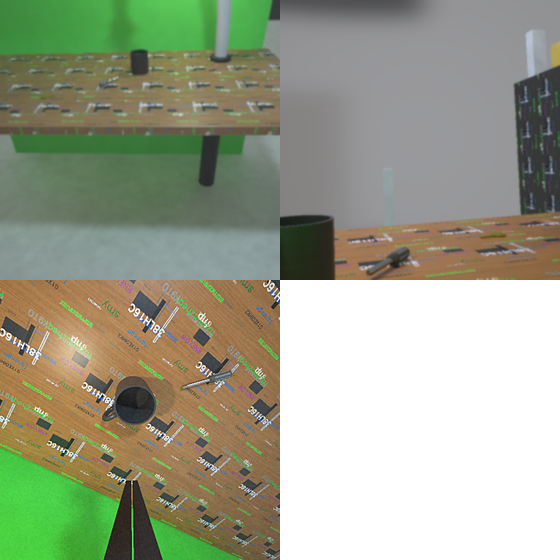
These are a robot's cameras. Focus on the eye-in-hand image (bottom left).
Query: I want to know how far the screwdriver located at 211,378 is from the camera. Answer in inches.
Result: 14.2
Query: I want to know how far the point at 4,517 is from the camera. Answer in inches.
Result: 15.2
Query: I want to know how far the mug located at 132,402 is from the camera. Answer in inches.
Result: 14.8
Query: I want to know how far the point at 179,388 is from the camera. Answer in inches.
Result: 14.9
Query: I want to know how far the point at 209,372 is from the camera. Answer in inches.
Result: 14.6
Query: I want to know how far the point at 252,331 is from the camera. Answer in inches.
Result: 13.6
